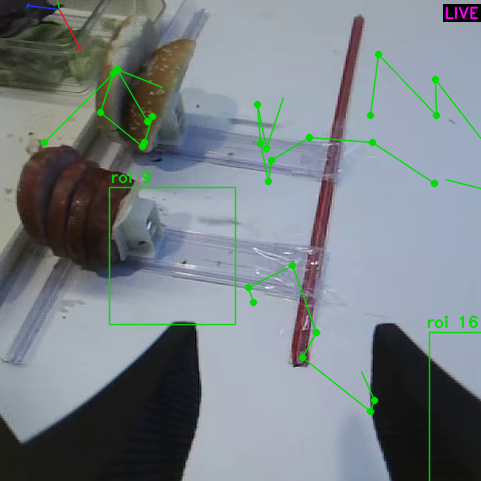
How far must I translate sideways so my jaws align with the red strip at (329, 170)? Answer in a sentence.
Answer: Relative to the jaws, the side-to-side position of the red strip at (329, 170) is 0.037 m to the right.
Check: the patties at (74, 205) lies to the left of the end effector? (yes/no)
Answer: yes
